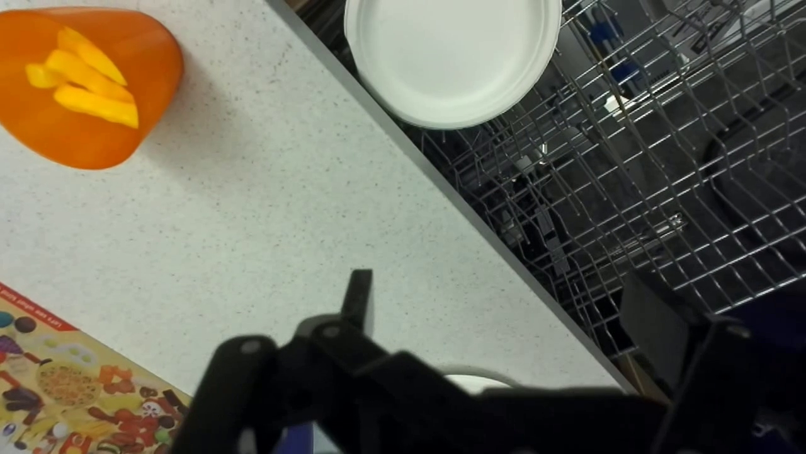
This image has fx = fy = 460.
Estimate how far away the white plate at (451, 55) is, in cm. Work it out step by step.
Actual span ≈ 12.3 cm
Opposite edges: (356, 64), (546, 64)
Span in the image = 546 - 356 = 190 px
Distance from the camera = focal length × actual span / span in the image = 460 × 12.3 / 190 = 29.8 cm
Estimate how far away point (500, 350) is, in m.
0.429
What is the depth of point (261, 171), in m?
0.333
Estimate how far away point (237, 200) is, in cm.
34.9
